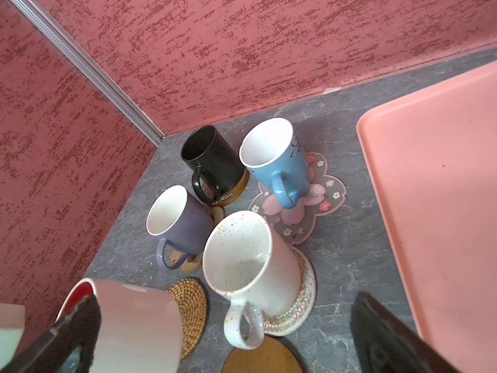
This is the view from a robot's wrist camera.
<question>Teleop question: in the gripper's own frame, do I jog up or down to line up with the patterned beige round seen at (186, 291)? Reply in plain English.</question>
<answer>It's down in the gripper's frame.</answer>
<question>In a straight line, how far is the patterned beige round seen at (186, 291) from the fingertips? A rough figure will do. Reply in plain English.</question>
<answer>It measures 0.35 m.</answer>
